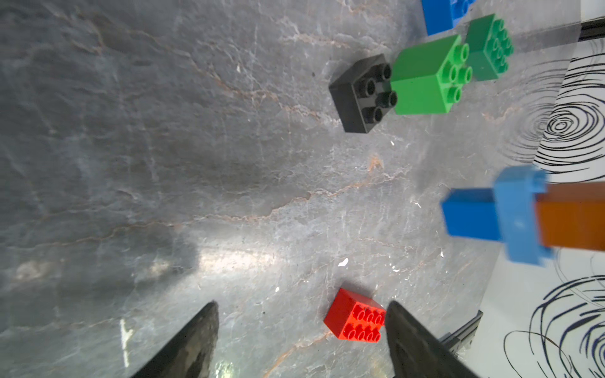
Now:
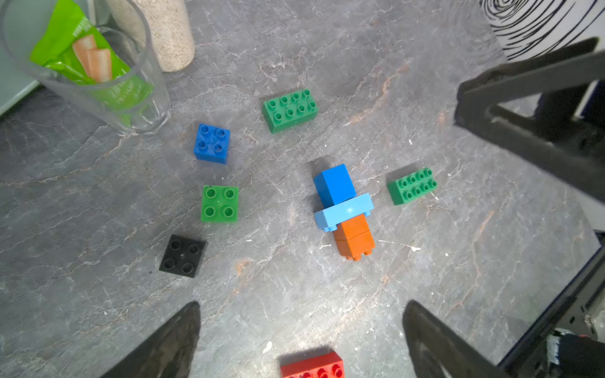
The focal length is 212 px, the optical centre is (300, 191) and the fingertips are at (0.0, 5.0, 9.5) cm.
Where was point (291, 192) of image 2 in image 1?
[434, 132]
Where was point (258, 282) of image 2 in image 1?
[373, 193]
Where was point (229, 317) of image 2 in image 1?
[339, 207]
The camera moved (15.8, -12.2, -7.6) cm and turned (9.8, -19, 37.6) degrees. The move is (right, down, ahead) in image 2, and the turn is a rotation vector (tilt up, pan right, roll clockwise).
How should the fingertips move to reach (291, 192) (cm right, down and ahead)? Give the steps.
In image 1: (434, 132)
Lens distortion: small
With the camera's turn undone = (434, 132) rotated by (-9.8, 19, -37.6) degrees = (466, 51)
Disparity in x = 466 - 291 = 175 px
Pixels from centre = 466 - 300 = 166 px
Depth = (focal length * move right - pixels from centre * move ahead) / disparity = (212 * 15.8 - 166 * (-7.6)) / 175 = (3349.6 - (-1261.6)) / 175 = 4611.2 / 175 = 26.3 cm
Right of the camera = (x - centre x) * depth / focal length = (291 - 300) * 26.3 / 212 = -1.1 cm
Down from the camera = (y - centre y) * depth / focal length = (192 - 191) * 26.3 / 212 = 0.1 cm
Offset = (right, down, depth) - fingertips = (-1.1, 0.1, 26.3) - (0.0, 5.0, 9.5) = (-1.1, -4.9, 16.8) cm
If I closed now, would that point be between the fingertips? no
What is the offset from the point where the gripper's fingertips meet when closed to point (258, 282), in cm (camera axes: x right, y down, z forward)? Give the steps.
In image 1: (373, 193)
Lens distortion: small
With the camera's turn undone = (373, 193) rotated by (-9.8, 19, -37.6) degrees = (454, 152)
Disparity in x = 454 - 258 = 196 px
Pixels from centre = 454 - 300 = 154 px
Depth = (focal length * move right - pixels from centre * move ahead) / disparity = (212 * 15.8 - 154 * (-7.6)) / 196 = (3349.6 - (-1170.4)) / 196 = 4520 / 196 = 23.1 cm
Right of the camera: about -4.5 cm
Down from the camera: about 9.3 cm
Offset = (right, down, depth) - fingertips = (-4.5, 9.3, 23.1) - (0.0, 5.0, 9.5) = (-4.5, 4.3, 13.6) cm
If I closed now, would that point be between the fingertips? no
